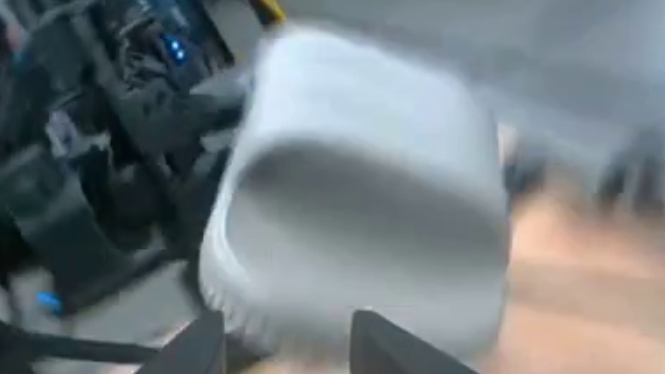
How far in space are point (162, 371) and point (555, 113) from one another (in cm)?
263.5

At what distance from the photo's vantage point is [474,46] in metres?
3.405

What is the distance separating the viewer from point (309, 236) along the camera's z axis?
17.8cm

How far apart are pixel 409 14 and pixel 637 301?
156.74 inches

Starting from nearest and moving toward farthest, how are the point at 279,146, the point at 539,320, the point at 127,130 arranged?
the point at 279,146, the point at 127,130, the point at 539,320

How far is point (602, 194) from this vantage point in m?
0.750

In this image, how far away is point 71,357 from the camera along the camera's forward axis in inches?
26.91

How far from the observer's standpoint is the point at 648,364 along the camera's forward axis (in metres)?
0.566

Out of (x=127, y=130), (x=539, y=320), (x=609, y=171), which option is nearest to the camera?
(x=127, y=130)

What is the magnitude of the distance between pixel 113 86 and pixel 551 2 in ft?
11.624

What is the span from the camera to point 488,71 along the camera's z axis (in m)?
3.105

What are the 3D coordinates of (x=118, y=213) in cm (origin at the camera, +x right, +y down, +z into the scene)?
(-10.8, 1.3, 27.6)

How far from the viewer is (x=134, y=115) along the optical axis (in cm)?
26.4

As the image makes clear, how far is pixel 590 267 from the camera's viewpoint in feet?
2.258

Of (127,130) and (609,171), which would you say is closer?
(127,130)

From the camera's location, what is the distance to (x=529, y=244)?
2.482 ft

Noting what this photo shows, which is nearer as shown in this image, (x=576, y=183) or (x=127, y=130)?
(x=127, y=130)

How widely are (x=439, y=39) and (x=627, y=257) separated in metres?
3.172

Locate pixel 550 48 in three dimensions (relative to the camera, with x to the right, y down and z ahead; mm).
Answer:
(1026, -658, 2999)

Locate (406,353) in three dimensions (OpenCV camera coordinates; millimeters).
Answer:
(11, 25, 88)

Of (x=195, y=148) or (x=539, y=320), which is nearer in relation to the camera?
(x=195, y=148)

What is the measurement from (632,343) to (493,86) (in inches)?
97.11

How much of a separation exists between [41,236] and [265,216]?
0.126 m
